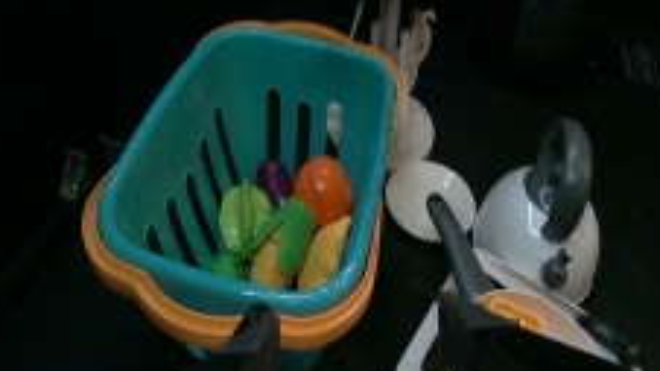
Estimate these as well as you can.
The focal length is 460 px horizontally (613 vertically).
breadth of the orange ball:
4.3 centimetres.
